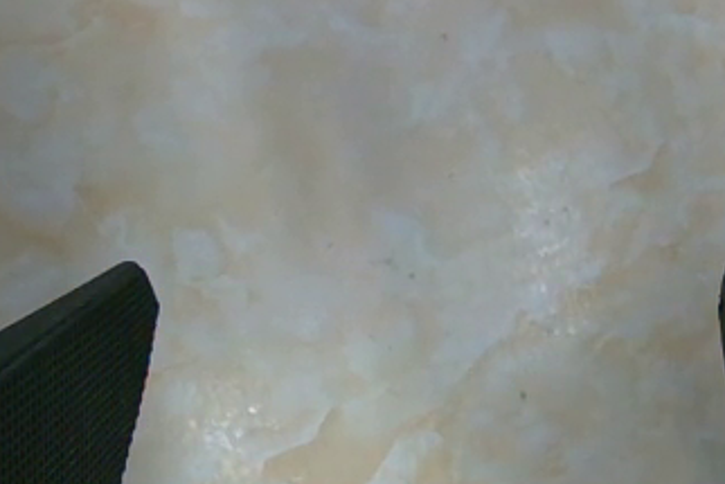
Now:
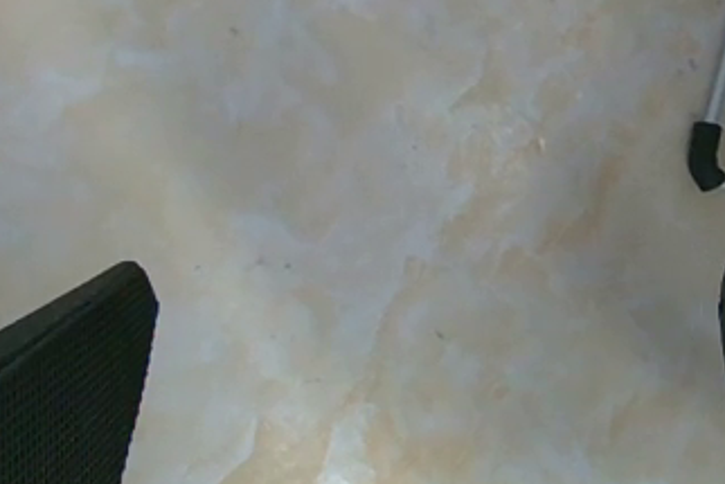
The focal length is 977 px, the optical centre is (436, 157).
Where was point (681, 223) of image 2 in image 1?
out of view
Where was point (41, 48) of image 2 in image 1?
out of view
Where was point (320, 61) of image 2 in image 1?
[511, 95]
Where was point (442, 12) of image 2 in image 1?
[635, 92]
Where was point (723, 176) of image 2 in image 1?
out of view
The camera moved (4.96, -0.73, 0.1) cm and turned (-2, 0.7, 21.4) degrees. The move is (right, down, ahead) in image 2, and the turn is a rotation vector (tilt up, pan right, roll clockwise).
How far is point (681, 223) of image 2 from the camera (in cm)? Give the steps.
In image 1: out of view, so can't triangulate
Estimated depth: about 36.4 cm
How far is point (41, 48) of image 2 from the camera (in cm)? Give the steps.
In image 1: out of view, so can't triangulate
Estimated depth: about 30.9 cm
